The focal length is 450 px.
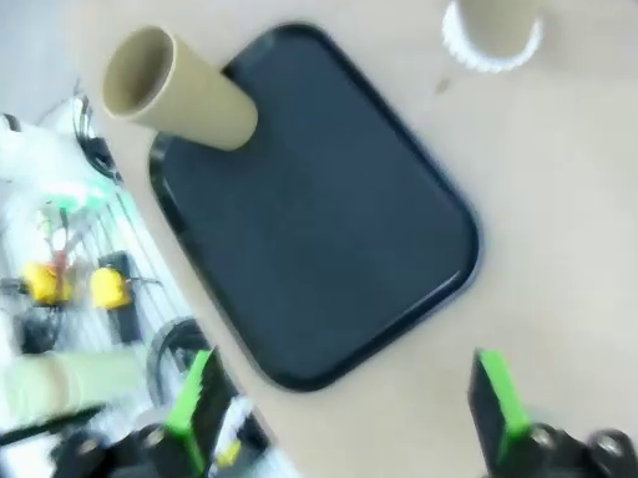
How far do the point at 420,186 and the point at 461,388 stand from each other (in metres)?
0.19

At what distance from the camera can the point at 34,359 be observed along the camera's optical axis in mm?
521

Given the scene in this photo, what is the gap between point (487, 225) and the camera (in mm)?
383

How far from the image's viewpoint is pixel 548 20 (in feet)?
1.21

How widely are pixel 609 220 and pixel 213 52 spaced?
463 mm

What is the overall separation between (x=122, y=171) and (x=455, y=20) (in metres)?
0.43

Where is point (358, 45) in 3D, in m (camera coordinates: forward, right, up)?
(0.435, 0.039, 0.200)

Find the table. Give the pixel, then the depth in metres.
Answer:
(609, 181), 0.345 metres

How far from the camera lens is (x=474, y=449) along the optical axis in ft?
1.22

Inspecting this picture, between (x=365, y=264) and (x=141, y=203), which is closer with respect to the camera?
(x=365, y=264)

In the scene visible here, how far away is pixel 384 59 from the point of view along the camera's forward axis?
42.5 cm

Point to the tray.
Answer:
[324,232]

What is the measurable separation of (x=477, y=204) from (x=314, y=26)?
9.71 inches

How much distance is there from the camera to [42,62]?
1.94 meters

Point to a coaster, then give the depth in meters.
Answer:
(489, 64), 0.389 meters

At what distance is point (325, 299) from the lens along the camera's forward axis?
1.408 ft

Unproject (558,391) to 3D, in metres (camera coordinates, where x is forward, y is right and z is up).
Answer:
(0.348, 0.214, -0.137)

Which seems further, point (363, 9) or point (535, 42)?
point (363, 9)

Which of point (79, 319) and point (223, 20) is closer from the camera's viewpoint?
point (223, 20)

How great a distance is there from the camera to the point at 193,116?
37.2cm
